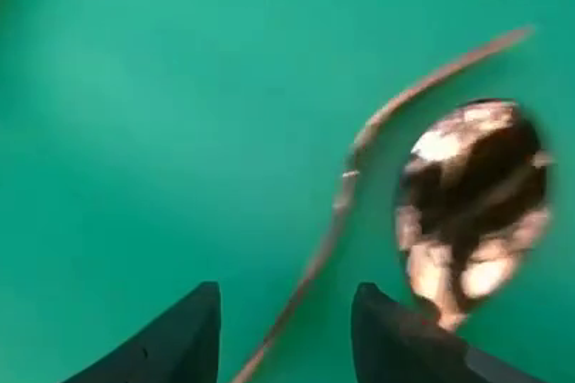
Passing an item from the spot of the shiny spoon located at [475, 203] to the spot of the utensil located at [319, 251], which image direction does it move: right or left? Format: JSON
Answer:
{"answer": "left"}
If the camera photo were rotated 360 degrees, which side of the shiny spoon located at [475, 203] would the utensil located at [319, 251] appear on: left or right? Format: JSON
Answer:
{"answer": "left"}
